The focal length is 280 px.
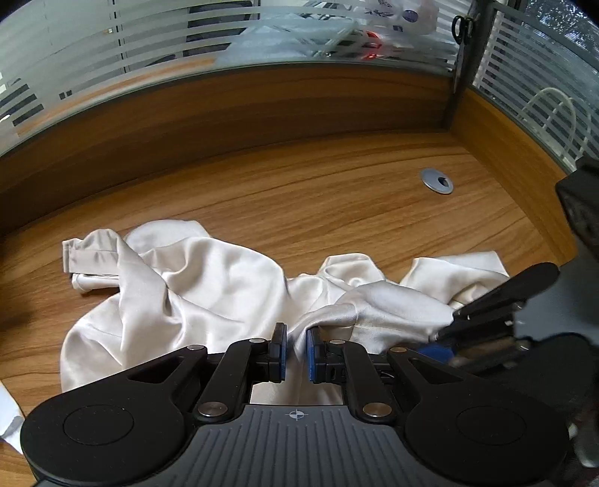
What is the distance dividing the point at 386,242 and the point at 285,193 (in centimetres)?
13.8

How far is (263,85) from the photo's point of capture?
332 millimetres

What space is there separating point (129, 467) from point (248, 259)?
0.210 meters

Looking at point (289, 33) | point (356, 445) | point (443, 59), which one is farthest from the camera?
point (443, 59)

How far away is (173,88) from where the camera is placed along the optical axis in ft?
0.941

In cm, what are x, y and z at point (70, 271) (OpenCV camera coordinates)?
(-26.3, 1.7, 24.1)

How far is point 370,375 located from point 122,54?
0.413 meters

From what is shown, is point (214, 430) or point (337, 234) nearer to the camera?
point (214, 430)

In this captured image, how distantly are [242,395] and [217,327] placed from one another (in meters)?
0.140

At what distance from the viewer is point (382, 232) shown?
0.321 metres

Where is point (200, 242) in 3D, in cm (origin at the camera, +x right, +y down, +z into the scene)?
(-9.0, -1.4, 24.6)

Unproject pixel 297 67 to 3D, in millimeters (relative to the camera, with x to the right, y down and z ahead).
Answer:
(-1, -267, 325)

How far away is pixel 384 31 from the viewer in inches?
12.42

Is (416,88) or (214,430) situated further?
(416,88)

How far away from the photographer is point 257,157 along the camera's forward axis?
0.383 m

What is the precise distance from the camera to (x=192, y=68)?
0.285 metres

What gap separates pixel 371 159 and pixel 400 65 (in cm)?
18.9

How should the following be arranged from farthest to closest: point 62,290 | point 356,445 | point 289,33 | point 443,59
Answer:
point 443,59 > point 289,33 > point 62,290 > point 356,445

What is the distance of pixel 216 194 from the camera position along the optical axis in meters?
0.336

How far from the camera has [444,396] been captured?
60 millimetres

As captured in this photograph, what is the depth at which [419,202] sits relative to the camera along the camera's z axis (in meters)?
0.360

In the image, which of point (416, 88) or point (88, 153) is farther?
point (416, 88)

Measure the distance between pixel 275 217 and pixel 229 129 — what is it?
0.546 ft
